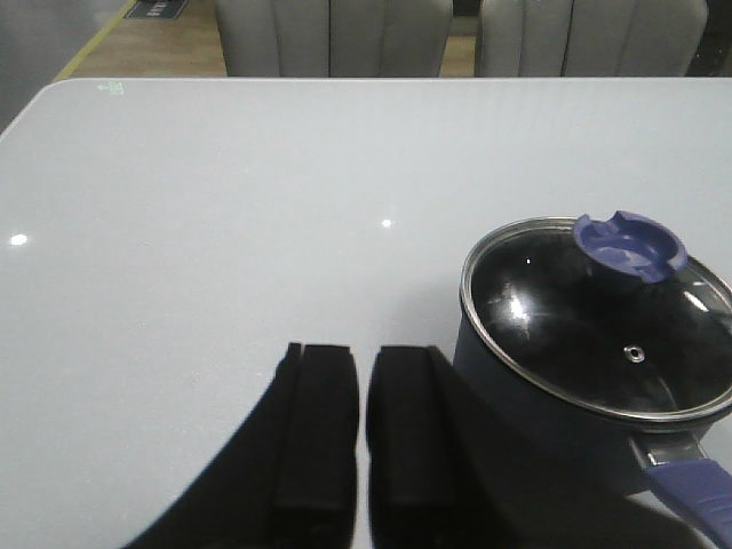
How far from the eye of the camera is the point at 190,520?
0.07 metres

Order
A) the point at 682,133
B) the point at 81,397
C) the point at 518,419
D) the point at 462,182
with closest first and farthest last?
1. the point at 518,419
2. the point at 81,397
3. the point at 462,182
4. the point at 682,133

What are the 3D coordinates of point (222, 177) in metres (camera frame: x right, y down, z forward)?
(-0.155, -0.077, 0.604)

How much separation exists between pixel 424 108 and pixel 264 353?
1.511ft

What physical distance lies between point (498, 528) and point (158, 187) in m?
0.58

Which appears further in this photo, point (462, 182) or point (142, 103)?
point (142, 103)

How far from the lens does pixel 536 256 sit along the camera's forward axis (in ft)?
1.24

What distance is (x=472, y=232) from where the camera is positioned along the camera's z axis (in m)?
0.54

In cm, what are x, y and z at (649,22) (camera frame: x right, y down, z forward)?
(60.3, -48.5, 121.0)

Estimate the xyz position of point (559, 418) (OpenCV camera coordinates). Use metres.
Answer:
(0.101, 0.089, 0.297)

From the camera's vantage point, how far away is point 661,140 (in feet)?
2.33

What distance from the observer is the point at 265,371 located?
40.8cm

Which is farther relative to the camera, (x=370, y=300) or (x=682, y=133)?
(x=682, y=133)

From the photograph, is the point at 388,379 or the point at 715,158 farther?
the point at 715,158

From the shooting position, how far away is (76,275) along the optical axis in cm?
47.8

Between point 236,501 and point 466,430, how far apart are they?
3.4 cm

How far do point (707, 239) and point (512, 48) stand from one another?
0.79 metres

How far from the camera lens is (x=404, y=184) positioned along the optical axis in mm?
607

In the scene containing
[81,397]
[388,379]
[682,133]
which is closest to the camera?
[388,379]

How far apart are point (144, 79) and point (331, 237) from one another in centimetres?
44.5

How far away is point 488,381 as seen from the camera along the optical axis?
32.8 centimetres

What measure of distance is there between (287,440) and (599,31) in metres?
1.39

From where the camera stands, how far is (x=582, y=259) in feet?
1.04
